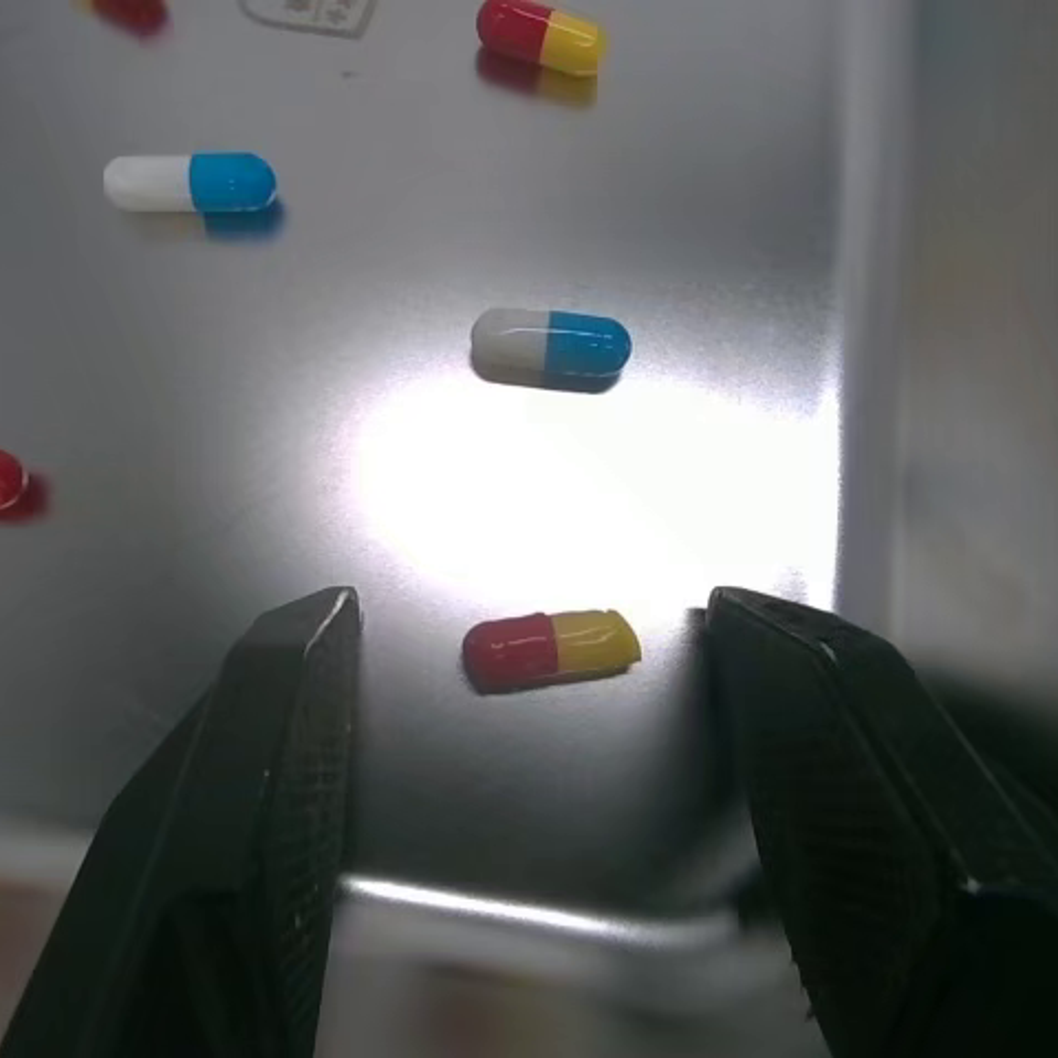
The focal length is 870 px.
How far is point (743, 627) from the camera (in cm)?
10.1
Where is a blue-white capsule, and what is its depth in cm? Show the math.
Pixel: (188, 181)
Endpoints: (104, 182), (274, 182)
Size in the image = 274 - 104 = 170 px
Physical size ≈ 2.4 cm
Depth = focal length × physical size / size in the image = 870 × 2.4 / 170 = 12.3 cm
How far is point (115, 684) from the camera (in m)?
0.105
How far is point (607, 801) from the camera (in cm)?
10.1
